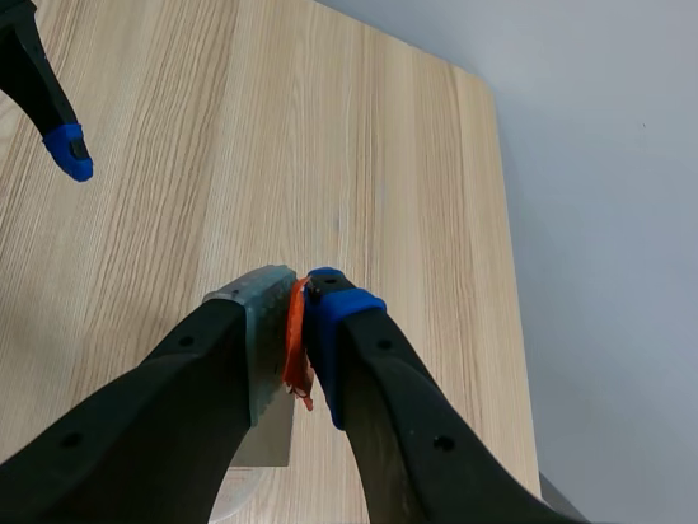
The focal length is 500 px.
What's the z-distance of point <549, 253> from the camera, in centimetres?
Its depth is about 89.8 cm.
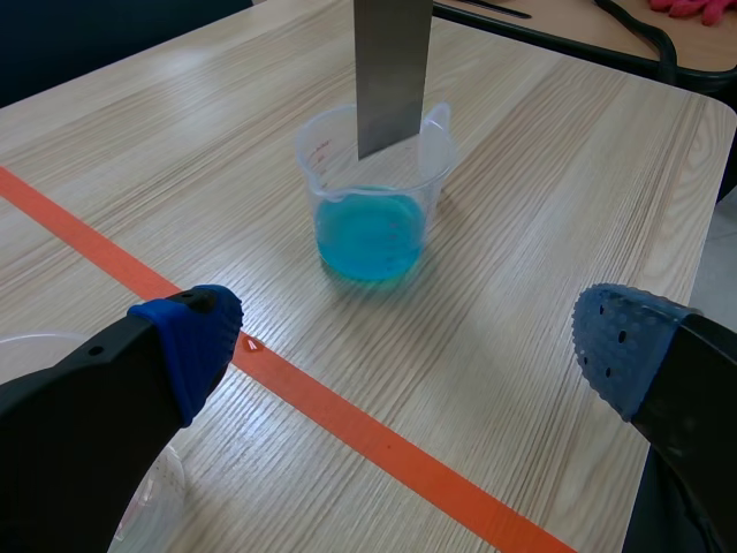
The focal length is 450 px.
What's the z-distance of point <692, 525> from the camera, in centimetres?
Its depth is about 21.5 cm.
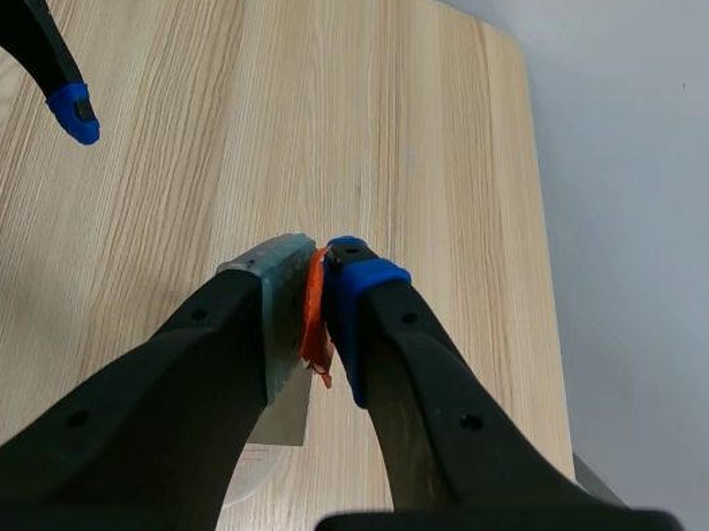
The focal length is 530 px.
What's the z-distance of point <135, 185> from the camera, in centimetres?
Its depth is about 44.1 cm.
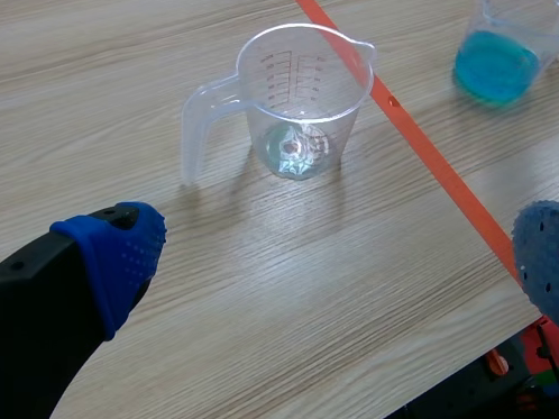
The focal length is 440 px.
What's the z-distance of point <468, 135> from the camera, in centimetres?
Its depth is about 38.8 cm.
